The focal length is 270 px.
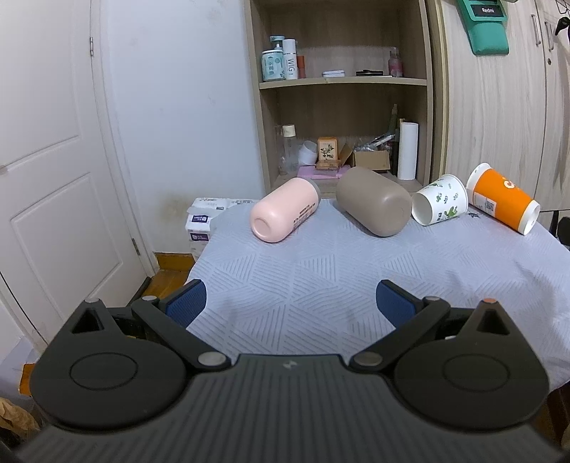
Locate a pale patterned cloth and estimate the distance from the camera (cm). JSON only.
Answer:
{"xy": [338, 277], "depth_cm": 29.3}

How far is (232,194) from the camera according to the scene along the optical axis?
4.042 feet

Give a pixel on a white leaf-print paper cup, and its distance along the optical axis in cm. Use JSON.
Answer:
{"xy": [440, 204], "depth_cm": 34.8}

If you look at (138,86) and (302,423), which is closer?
(302,423)

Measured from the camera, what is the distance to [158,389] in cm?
4.5

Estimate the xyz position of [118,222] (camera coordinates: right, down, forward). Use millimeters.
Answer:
(-893, 13, 1195)

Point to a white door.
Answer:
[53, 178]

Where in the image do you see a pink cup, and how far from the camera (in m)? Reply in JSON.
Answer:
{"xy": [283, 209], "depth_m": 0.355}

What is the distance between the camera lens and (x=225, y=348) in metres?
0.213

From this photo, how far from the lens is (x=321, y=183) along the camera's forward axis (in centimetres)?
81.1

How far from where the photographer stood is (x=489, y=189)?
0.356 meters

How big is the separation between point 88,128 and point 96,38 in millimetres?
495

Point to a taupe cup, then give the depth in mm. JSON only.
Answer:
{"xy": [372, 206], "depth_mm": 336}

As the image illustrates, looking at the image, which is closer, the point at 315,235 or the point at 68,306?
the point at 315,235

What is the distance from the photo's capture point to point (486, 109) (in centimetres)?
52.0

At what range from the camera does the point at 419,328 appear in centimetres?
7.1

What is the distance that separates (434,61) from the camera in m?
0.541

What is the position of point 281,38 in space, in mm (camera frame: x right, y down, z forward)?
(-20, -533, 653)

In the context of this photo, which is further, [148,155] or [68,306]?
[148,155]

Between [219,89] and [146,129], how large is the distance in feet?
1.413

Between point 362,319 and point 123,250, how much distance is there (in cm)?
138.1

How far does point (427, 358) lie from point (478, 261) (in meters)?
0.313

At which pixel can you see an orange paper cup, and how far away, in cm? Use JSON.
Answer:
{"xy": [502, 201], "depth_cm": 33.4}
